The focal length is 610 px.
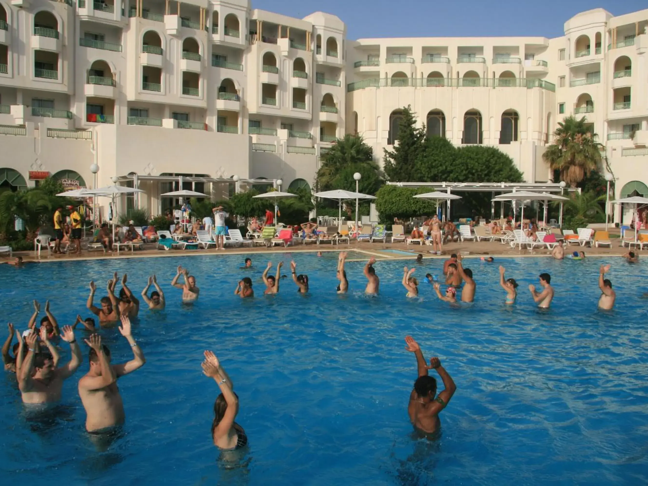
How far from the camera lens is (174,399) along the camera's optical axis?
737 centimetres

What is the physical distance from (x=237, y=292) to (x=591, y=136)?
1251 inches

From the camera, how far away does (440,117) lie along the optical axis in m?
42.2

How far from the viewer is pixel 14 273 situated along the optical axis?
15187 millimetres

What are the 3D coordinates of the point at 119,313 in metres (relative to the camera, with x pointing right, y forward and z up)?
(-3.29, 9.91, -1.13)

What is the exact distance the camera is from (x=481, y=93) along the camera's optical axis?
40642 mm

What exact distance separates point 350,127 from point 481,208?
38.4 feet

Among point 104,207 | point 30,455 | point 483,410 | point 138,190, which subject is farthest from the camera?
point 104,207

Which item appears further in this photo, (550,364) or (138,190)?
(138,190)

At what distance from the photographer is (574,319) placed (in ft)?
36.3

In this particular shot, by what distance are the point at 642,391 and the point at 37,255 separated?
15.9 metres

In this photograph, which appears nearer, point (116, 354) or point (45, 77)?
point (116, 354)

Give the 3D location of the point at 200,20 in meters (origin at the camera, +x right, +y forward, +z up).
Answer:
(-7.40, 36.87, 13.37)

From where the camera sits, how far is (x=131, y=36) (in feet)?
114

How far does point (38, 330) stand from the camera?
774 centimetres

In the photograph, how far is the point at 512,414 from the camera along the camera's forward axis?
6.86 meters

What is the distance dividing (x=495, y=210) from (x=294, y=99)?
50.7 feet

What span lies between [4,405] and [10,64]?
95.3ft

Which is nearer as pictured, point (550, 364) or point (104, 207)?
point (550, 364)

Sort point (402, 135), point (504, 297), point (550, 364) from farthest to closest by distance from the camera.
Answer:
point (402, 135) > point (504, 297) > point (550, 364)

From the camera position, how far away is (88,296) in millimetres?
13001

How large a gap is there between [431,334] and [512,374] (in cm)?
206

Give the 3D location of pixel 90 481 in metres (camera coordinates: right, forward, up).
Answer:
(-2.07, 5.45, -2.11)
